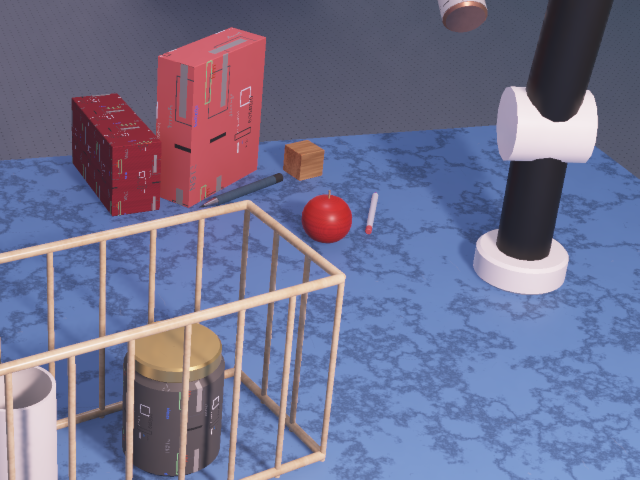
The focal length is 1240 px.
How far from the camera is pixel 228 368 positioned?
1257 mm

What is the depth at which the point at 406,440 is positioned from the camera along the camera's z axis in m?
1.177

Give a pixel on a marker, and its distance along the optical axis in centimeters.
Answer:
[244,190], 160.0 centimeters

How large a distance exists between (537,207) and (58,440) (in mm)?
602

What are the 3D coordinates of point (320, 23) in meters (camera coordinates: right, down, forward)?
(0.002, -0.788, 4.517)

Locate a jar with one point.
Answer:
(166, 401)

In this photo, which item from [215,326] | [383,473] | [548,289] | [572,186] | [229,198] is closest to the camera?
[383,473]

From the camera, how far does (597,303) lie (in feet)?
4.725

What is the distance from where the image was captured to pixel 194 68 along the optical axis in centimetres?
147.6

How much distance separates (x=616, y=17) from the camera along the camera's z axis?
193.16 inches

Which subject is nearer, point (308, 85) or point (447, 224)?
point (447, 224)

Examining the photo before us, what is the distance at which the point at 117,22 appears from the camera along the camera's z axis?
4.331 m

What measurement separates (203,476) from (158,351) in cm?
12.6

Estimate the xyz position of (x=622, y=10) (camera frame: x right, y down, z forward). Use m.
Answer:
(1.218, -0.924, 4.999)

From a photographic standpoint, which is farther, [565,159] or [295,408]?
[565,159]

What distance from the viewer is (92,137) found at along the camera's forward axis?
5.084ft

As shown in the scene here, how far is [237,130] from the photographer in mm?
1605

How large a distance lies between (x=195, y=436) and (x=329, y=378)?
0.127 metres

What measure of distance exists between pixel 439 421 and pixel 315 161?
21.65 inches
